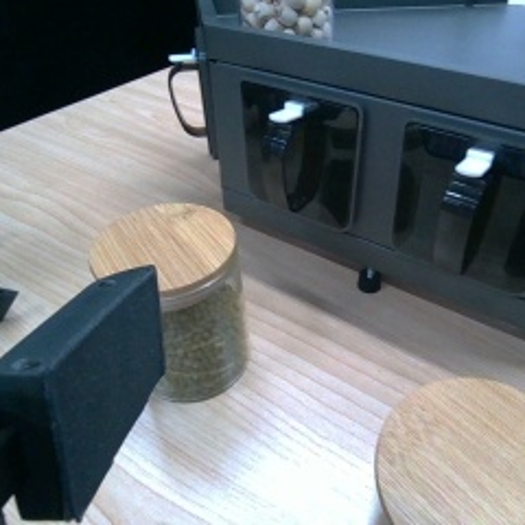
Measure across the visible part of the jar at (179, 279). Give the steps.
Physical span ~ 10.2 cm
Edge pixels: (141, 210), (234, 381)
Span in pixels = sqrt((234 - 141)**2 + (381 - 210)**2) = 195 px
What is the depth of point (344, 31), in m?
0.351
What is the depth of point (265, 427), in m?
0.243
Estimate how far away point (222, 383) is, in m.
0.254
